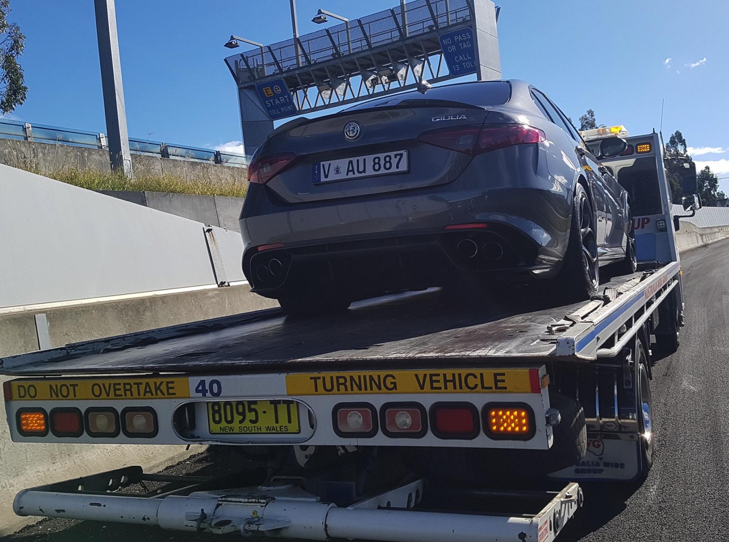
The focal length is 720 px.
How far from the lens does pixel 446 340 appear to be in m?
2.93

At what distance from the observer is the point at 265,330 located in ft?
13.6

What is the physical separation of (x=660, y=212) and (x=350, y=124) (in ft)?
22.2

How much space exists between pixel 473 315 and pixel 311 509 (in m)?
1.59

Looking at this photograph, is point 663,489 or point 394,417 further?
point 663,489

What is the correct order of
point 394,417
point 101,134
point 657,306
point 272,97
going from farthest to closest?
point 272,97 > point 101,134 > point 657,306 > point 394,417

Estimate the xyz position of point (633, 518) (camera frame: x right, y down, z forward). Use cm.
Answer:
(130, 120, 349)

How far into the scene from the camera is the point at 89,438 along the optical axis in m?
3.06

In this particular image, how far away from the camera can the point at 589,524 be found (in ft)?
11.4

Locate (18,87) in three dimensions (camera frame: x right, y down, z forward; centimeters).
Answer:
(-929, -493, 1955)

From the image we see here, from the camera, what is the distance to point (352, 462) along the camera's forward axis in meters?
2.88

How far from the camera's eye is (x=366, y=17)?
29146mm

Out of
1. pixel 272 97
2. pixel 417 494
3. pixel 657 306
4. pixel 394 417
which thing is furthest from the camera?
pixel 272 97

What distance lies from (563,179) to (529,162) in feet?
1.27

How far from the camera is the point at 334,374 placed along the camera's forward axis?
8.53 ft

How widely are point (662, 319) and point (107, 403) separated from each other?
6.56 metres

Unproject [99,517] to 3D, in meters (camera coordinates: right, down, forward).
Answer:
(-1.07, 1.00, 2.92)

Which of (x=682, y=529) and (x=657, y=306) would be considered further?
(x=657, y=306)

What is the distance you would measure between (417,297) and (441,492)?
2.64 meters

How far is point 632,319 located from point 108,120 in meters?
11.0

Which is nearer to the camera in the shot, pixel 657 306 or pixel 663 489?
pixel 663 489

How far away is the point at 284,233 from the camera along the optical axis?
12.9 ft

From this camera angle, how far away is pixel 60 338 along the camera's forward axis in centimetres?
466
